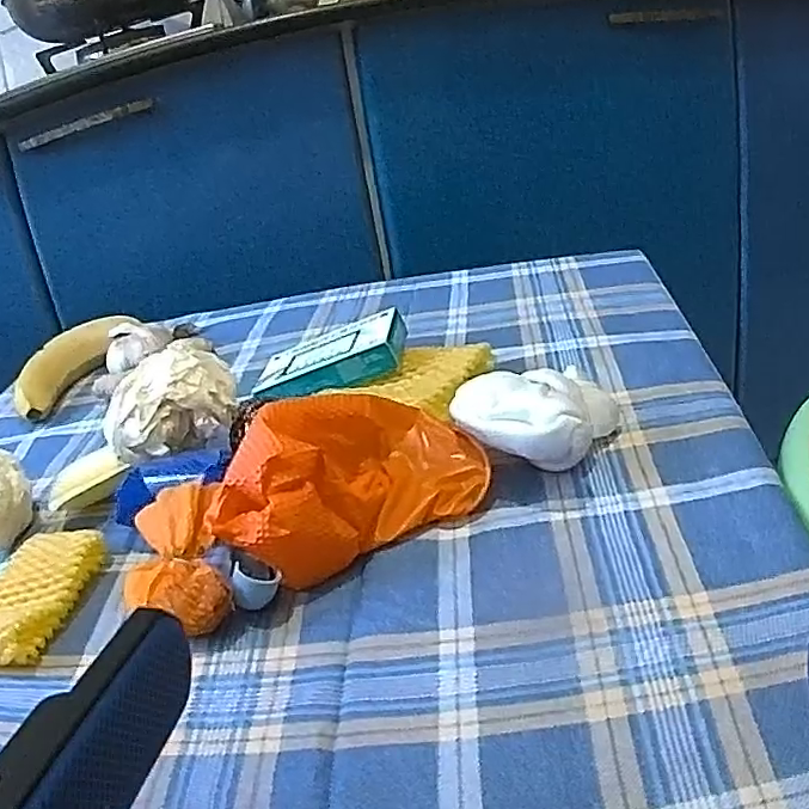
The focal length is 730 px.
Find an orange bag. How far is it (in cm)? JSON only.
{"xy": [329, 477], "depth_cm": 27.8}
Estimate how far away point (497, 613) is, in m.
0.265
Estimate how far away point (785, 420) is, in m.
1.116
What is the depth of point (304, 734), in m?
0.222
